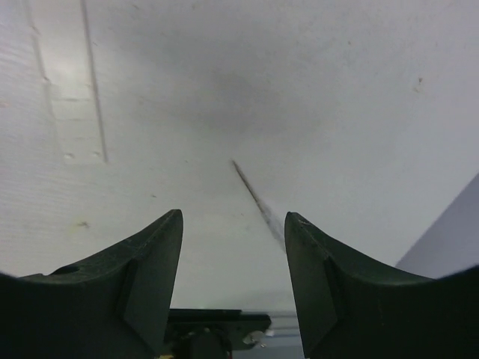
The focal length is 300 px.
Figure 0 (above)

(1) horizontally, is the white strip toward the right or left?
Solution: left
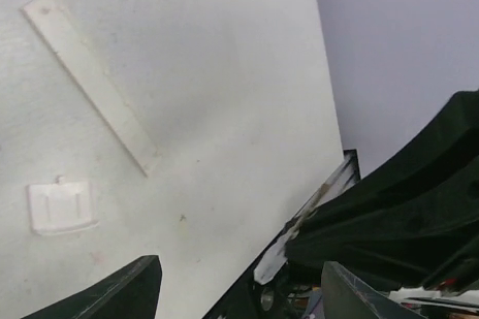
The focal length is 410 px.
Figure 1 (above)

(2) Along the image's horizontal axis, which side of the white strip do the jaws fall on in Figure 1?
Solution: right
